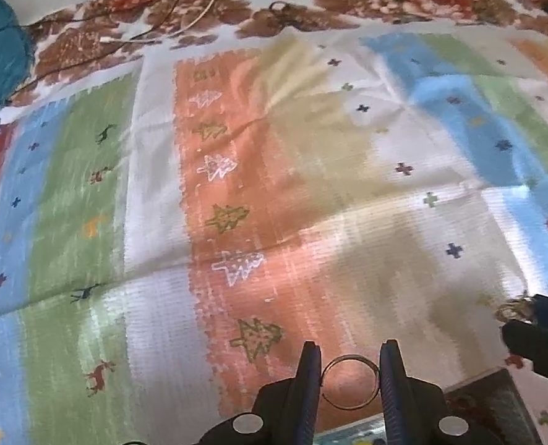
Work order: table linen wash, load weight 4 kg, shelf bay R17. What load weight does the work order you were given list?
4 kg
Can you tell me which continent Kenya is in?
Kenya is in Africa.
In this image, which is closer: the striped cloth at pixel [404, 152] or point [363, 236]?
point [363, 236]
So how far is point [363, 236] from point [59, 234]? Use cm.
roughly 31.4 cm
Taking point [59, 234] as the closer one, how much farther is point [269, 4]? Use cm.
roughly 31.2 cm
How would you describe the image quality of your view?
The picture is somewhat soft and grainy, but the main patterns are still clear.
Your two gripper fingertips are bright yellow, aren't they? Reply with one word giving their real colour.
Black
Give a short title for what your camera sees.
Gripper above a striped, patterned cloth
